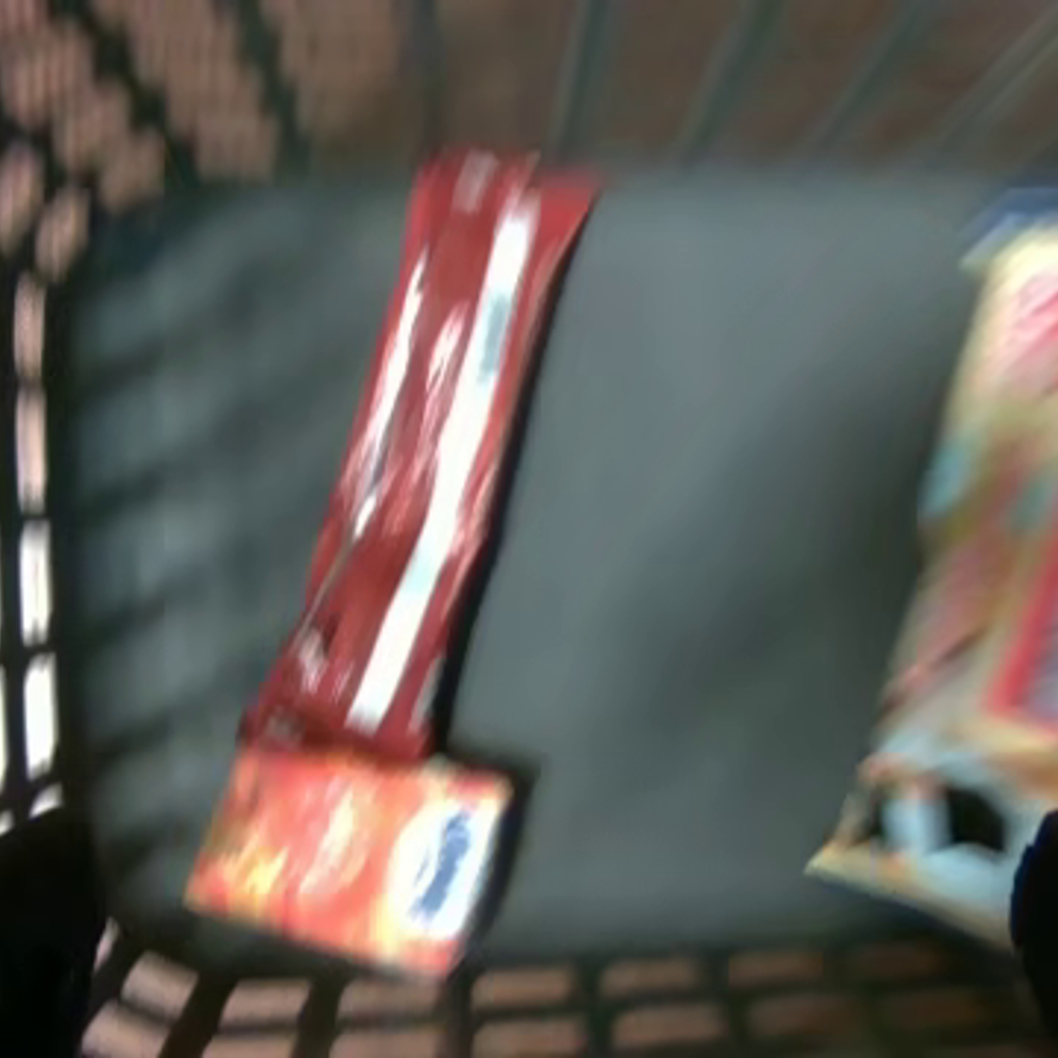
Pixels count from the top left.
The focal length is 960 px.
Is the colourful crinkly snack bag seen at <348, 853>'s width under 40 millimeters?
Answer:
No.
In the real world, how long is the colourful crinkly snack bag seen at <348, 853>? Measure in mm.
Answer:
The true length of the colourful crinkly snack bag seen at <348, 853>, not its pixel size, is 73 millimeters.
How far into the scene is the colourful crinkly snack bag seen at <348, 853>, counting from the camera? Measure in mm.
Answer:
The range from the camera to the colourful crinkly snack bag seen at <348, 853> is 254 millimeters.
